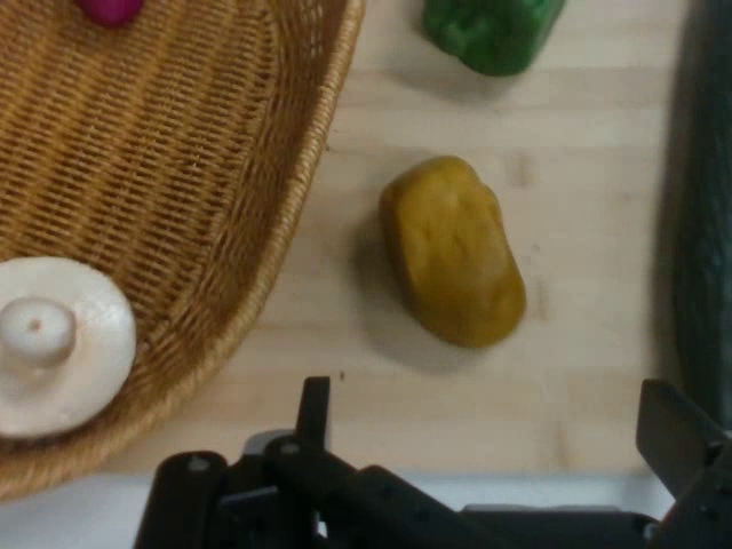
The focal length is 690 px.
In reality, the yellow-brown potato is 2 inches wide.
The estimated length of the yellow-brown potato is 4 inches.
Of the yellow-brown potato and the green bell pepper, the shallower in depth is the yellow-brown potato.
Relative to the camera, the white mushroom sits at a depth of 10 inches.
